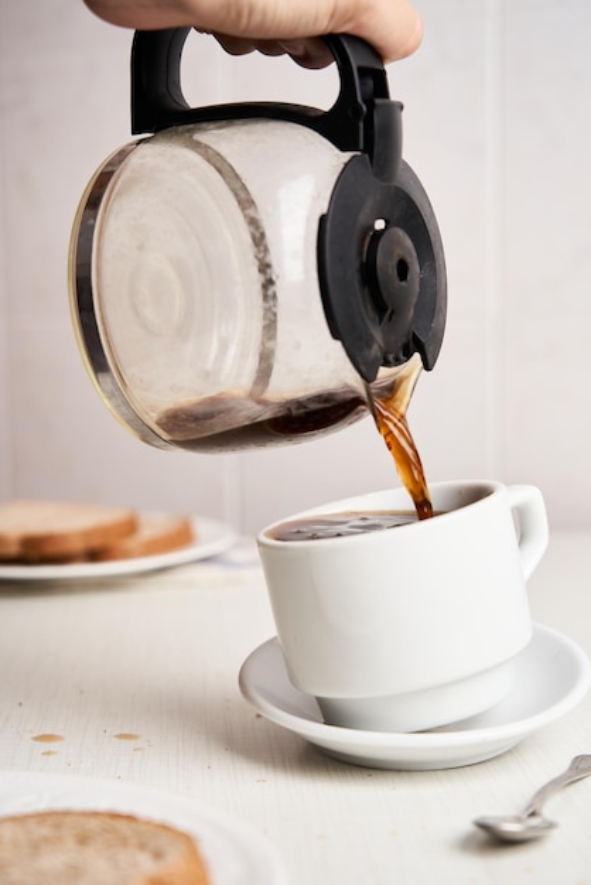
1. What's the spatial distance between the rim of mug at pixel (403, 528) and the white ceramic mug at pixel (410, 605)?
2.5 cm
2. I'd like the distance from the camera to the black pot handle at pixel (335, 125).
59.3 cm
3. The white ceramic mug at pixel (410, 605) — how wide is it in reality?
7.9 cm
